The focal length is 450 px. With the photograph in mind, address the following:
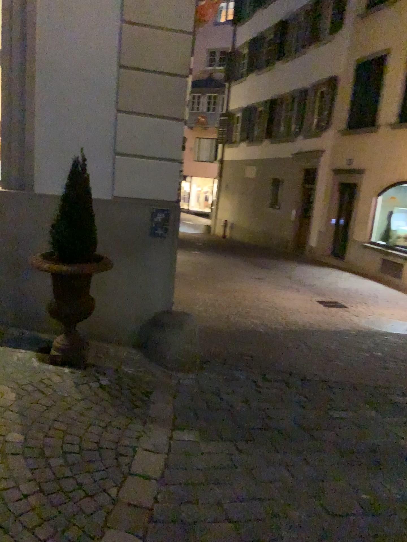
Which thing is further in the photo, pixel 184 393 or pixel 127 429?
pixel 184 393

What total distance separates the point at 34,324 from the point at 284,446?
216 centimetres

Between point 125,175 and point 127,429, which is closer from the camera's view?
point 127,429

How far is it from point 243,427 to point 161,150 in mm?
2145

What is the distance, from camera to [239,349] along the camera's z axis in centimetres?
442

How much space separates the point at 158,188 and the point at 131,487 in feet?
7.38

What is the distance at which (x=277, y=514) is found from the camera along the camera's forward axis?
202 centimetres

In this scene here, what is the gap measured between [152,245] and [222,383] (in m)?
1.23

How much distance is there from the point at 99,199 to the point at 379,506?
2.72 meters

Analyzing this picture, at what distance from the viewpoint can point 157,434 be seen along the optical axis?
102 inches

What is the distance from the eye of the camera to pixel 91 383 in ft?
9.82

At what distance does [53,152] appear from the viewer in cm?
342

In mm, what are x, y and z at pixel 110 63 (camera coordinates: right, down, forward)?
(-691, -1508, 3369)

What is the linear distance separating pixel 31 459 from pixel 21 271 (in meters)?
1.79

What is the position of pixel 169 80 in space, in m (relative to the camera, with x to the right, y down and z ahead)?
(-0.26, -1.43, 3.49)

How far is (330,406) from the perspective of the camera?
3268 millimetres

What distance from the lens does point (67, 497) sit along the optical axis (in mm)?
1910

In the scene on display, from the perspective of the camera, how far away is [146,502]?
1992mm

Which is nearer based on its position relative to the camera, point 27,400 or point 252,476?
point 252,476

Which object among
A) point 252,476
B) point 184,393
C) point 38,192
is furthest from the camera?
point 38,192

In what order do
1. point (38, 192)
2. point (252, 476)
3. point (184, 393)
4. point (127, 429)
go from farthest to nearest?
point (38, 192)
point (184, 393)
point (127, 429)
point (252, 476)

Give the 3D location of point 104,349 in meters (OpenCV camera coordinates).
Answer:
(-0.79, 0.67, 3.60)

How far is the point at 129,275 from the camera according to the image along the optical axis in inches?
145
